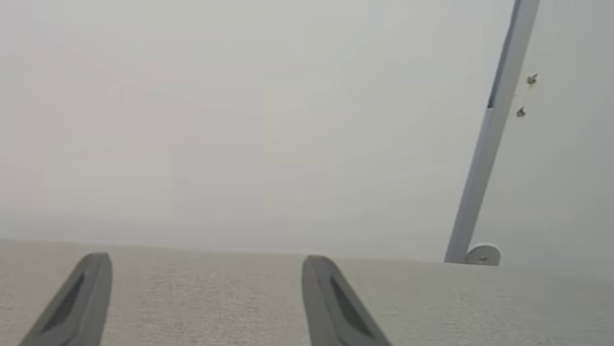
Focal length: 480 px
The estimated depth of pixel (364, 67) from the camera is 20.7 inches.
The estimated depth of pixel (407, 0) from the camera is 19.8 inches.
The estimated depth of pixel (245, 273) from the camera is 15.5 inches.
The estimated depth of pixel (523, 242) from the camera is 27.6 inches.
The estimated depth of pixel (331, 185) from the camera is 22.7 inches.
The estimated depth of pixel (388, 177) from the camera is 22.8 inches.
